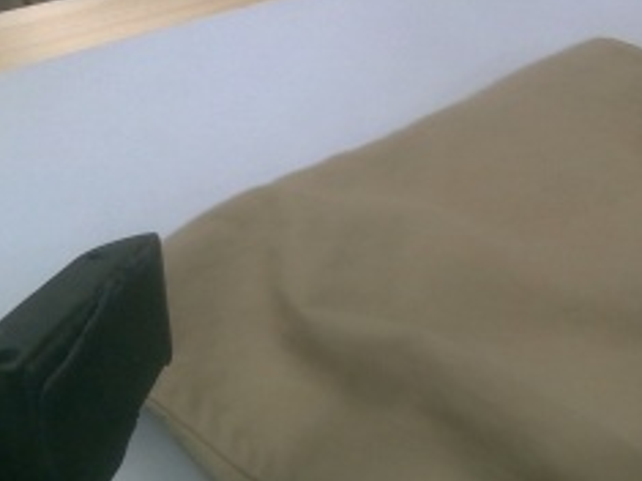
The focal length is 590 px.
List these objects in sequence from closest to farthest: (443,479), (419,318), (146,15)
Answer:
(443,479) → (419,318) → (146,15)

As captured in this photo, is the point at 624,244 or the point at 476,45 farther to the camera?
the point at 476,45

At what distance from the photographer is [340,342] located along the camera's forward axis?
17.0 cm

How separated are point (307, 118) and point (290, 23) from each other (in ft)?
0.28

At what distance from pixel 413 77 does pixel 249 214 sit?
13.6cm

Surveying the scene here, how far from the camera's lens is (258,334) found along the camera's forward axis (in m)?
0.18

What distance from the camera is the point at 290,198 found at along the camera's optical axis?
20.8 cm

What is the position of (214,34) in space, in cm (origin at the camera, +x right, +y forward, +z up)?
(-5.5, 31.1, 10.9)

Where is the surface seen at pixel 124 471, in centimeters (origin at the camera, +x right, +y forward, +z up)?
(-5.2, 16.2, -6.1)

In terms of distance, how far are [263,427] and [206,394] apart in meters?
0.02

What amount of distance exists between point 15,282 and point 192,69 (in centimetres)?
13.6

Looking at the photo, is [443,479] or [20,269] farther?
[20,269]

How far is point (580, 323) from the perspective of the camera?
179mm

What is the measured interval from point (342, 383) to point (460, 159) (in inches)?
4.03

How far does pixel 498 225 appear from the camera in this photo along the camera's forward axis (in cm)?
20.3

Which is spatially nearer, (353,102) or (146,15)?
(353,102)

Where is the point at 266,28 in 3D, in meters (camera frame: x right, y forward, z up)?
(-0.029, 0.316, 0.114)

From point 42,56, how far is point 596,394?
12.54 inches

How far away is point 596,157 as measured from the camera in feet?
0.73

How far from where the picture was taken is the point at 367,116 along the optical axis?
0.884ft

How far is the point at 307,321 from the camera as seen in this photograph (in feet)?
0.57

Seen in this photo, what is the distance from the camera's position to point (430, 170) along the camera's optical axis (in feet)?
0.72

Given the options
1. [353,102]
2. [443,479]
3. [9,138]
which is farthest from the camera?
[353,102]
